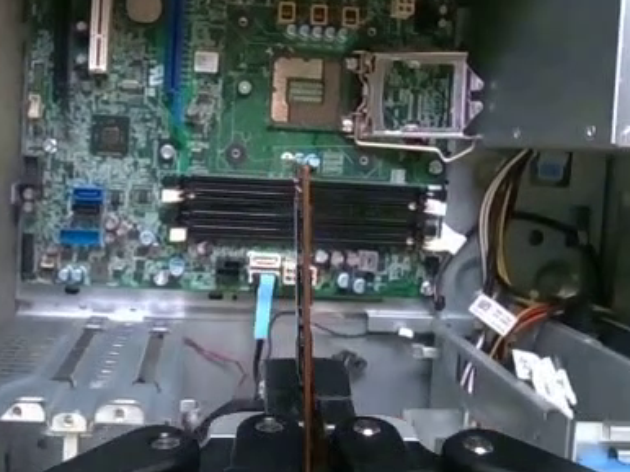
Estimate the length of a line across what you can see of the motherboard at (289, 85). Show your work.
Actual size ≈ 24.4 cm
Edges: (26, 69), (463, 96)
Apparent size = sqrt((463 - 26)^2 + (96 - 69)^2) = 438 px
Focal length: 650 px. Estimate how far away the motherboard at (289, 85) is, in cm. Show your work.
Depth = focal length * actual size / apparent size = 650 * 24.4 / 438 = 36.2 cm
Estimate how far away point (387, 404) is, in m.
0.40
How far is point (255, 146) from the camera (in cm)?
37.4
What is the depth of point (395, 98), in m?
0.38
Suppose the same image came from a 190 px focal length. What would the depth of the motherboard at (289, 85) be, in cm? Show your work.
Depth = focal length * actual size / apparent size = 190 * 24.4 / 438 = 10.6 cm
